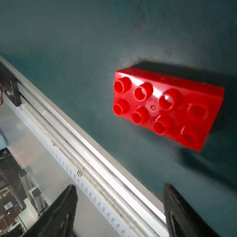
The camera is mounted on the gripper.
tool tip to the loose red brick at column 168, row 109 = 6 cm
